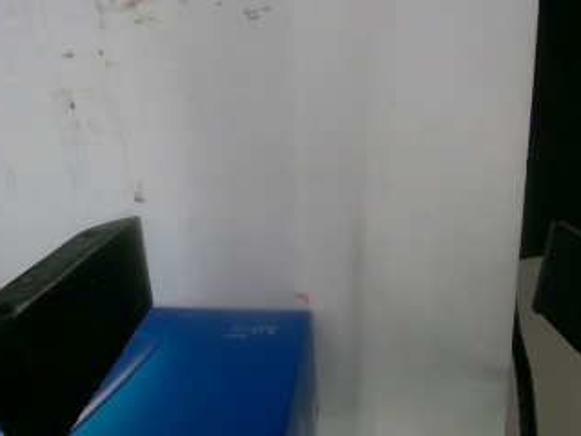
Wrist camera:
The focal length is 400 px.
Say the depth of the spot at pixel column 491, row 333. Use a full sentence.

The spot at pixel column 491, row 333 sits 10.6 in from the camera.

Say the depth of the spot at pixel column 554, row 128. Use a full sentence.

The spot at pixel column 554, row 128 sits 12.2 in from the camera.

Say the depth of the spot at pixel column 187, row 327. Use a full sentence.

The spot at pixel column 187, row 327 sits 10.8 in from the camera.

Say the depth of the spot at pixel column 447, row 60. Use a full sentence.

The spot at pixel column 447, row 60 sits 9.0 in from the camera.

